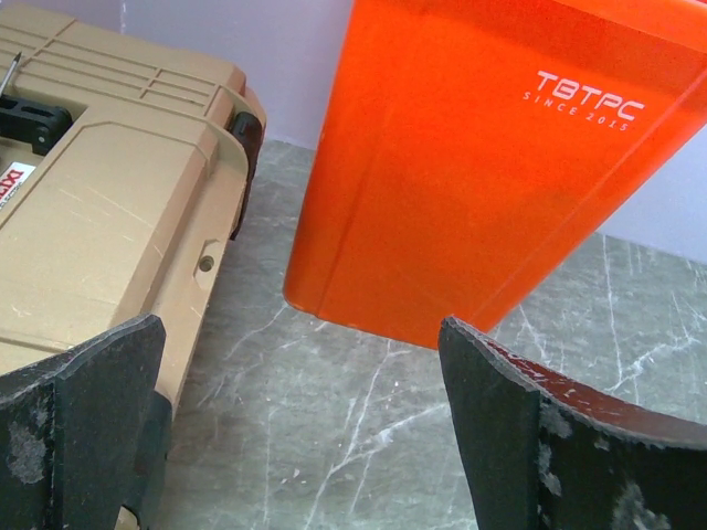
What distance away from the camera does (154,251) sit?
258 millimetres

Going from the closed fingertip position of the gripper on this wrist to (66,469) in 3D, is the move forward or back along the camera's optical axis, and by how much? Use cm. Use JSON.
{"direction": "back", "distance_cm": 6.0}

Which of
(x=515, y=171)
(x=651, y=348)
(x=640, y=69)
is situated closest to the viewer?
(x=640, y=69)

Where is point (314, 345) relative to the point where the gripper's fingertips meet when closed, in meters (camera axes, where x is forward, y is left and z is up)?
(0.354, 0.025, -0.066)

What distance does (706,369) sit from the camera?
0.68 meters

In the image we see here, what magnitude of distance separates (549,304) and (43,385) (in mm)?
667

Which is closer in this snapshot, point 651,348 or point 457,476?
point 457,476

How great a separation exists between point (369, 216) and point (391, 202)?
0.081 ft

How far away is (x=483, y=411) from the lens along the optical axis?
110mm

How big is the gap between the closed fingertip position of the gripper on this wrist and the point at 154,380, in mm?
47

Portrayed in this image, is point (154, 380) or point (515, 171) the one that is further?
point (515, 171)

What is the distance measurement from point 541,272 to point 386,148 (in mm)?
193

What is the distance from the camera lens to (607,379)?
1.977ft

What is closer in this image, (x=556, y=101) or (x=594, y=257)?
(x=556, y=101)

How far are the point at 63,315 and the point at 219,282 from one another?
311 millimetres

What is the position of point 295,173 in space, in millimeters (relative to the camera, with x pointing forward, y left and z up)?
(692, 86, 133)

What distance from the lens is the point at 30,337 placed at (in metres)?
0.20

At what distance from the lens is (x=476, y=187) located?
14.89 inches

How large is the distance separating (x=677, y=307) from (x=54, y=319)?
0.83 m

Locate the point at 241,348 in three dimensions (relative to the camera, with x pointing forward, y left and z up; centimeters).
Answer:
(47.2, 11.3, -8.4)

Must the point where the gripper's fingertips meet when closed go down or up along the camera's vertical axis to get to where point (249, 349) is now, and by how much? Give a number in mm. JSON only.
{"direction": "down", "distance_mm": 67}

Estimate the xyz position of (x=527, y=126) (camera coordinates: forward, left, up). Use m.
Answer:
(0.336, -0.118, 0.095)

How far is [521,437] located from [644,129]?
316 mm

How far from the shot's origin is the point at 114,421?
0.11 meters

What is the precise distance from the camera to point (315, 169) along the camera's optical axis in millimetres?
405

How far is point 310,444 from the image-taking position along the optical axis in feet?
1.41

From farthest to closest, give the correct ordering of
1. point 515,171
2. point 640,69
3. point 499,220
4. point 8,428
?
point 499,220 → point 515,171 → point 640,69 → point 8,428
